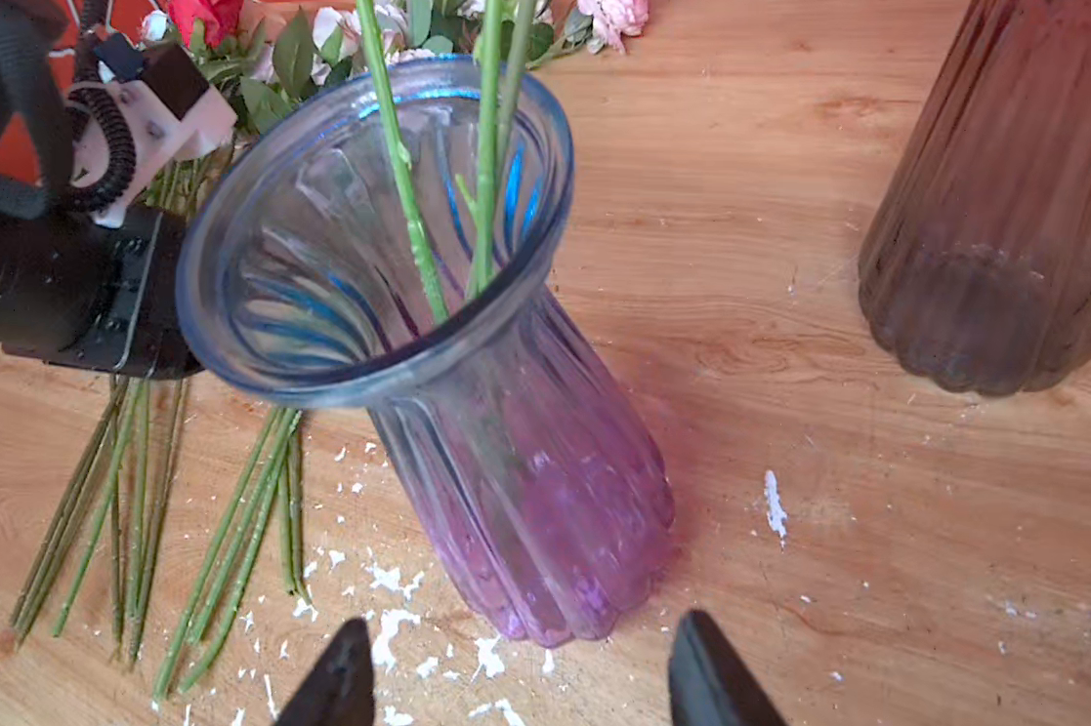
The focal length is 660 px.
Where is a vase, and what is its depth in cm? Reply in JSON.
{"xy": [513, 434], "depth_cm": 18.7}
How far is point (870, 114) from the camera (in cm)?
43.2
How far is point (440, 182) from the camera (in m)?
0.20
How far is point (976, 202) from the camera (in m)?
0.25
